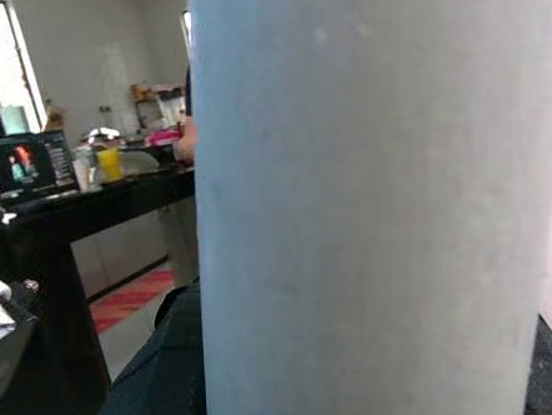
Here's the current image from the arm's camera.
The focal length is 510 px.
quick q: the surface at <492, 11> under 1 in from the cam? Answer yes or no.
No
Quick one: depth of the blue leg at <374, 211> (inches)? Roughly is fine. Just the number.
2
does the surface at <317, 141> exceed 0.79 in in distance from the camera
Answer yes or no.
Yes
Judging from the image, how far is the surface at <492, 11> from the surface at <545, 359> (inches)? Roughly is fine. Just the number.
2
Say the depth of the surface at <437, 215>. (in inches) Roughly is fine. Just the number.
2
